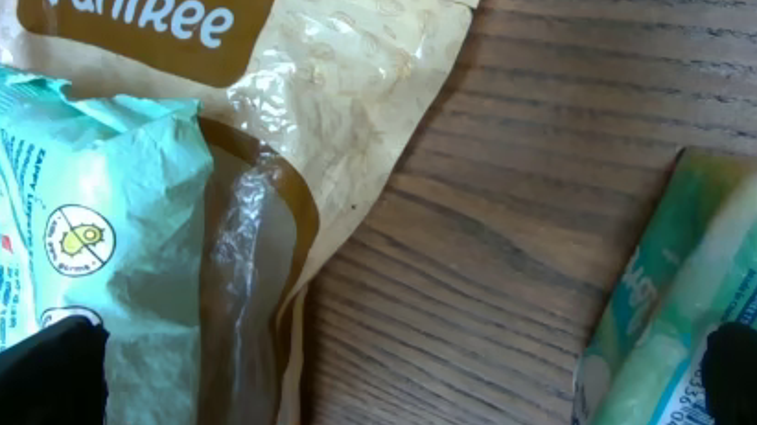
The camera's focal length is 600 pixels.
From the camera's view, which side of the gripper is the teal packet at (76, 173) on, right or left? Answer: left
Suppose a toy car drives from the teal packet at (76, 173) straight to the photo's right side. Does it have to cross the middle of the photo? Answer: yes
